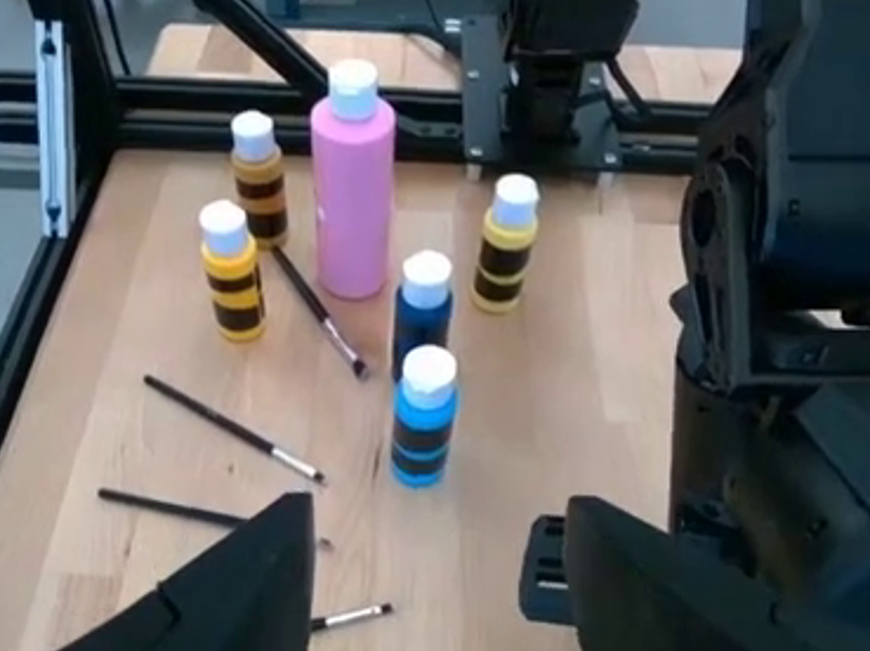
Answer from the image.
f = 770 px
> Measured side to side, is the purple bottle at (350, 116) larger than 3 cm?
Yep
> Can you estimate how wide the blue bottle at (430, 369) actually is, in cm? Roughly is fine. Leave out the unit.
3
